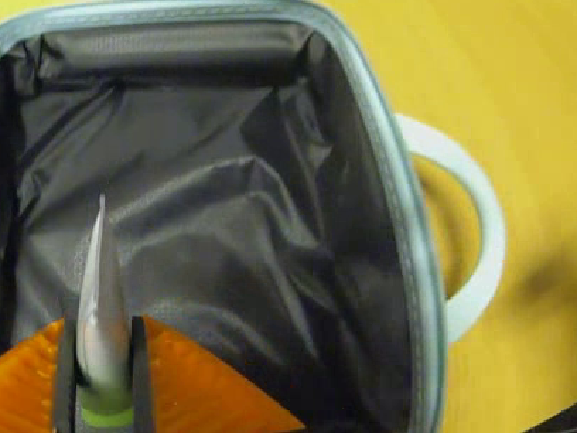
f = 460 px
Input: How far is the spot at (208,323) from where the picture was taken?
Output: roughly 216 mm
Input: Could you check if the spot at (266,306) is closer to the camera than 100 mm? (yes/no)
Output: no
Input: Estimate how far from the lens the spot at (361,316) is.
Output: roughly 210 mm
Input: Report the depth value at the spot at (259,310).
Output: roughly 224 mm
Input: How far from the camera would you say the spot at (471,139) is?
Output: roughly 311 mm
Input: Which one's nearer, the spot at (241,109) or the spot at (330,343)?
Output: the spot at (330,343)
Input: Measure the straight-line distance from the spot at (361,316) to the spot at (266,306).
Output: roughly 48 mm
